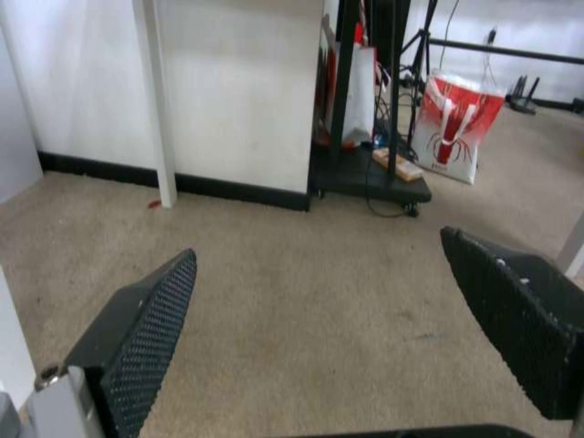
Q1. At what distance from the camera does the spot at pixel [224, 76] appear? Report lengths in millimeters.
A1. 821 mm

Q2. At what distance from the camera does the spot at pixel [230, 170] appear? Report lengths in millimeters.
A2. 932 mm

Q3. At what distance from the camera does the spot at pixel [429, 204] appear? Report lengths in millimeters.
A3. 1085 mm

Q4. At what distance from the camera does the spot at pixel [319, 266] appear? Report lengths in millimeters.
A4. 776 mm

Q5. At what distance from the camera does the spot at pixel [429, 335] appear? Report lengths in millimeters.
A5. 646 mm

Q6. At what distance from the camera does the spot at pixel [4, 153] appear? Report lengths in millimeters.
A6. 837 mm

